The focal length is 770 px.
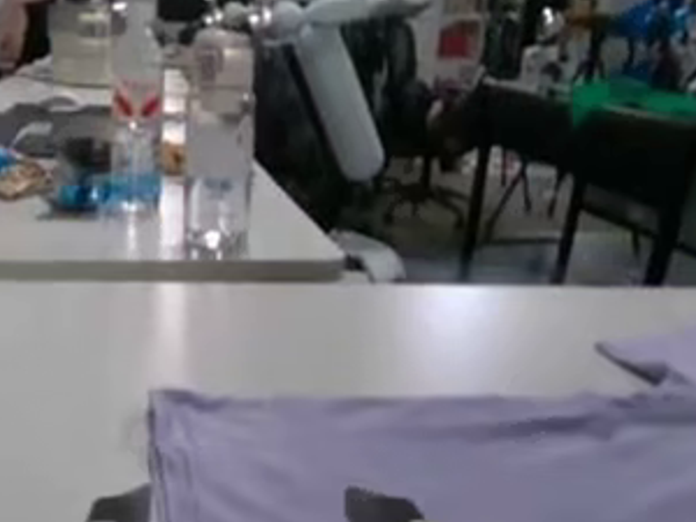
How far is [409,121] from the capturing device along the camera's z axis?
13.170ft

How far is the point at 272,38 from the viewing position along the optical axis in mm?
2048

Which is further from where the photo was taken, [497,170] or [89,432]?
[497,170]

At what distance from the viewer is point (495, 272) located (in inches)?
135.57

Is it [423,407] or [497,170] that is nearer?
[423,407]

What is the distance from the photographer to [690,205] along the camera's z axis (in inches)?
109.55

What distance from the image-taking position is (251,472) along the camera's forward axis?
0.399m

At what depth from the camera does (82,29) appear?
209.9 cm

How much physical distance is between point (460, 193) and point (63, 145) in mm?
3512

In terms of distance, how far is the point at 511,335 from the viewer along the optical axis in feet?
2.047

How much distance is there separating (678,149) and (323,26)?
3.471 feet

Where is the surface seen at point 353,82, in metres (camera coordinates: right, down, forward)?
(0.006, -0.522, 2.354)

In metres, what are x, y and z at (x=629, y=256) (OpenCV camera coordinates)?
(1.257, -0.008, 3.795)

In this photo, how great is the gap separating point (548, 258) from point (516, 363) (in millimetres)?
3214

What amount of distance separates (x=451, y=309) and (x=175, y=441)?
0.310m

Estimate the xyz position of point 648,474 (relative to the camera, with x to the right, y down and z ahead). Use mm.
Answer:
(163, 118, 448)

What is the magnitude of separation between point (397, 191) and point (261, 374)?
3.887m

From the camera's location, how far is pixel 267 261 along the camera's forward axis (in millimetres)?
741

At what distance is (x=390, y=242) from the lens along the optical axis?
370.8 centimetres

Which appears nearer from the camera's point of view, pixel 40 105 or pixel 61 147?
pixel 61 147

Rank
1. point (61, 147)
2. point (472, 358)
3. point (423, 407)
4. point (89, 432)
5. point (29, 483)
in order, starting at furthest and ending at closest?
1. point (61, 147)
2. point (472, 358)
3. point (423, 407)
4. point (89, 432)
5. point (29, 483)

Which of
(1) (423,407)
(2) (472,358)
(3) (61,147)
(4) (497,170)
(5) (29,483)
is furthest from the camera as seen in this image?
(4) (497,170)

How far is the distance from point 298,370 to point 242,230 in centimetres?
28.1
